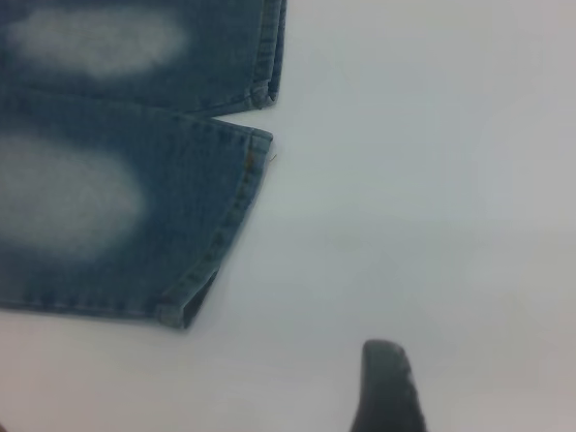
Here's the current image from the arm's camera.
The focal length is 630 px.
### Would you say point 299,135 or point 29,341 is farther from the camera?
point 299,135

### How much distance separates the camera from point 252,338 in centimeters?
42.5

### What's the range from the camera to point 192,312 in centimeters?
43.7

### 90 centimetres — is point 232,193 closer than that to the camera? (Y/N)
Y

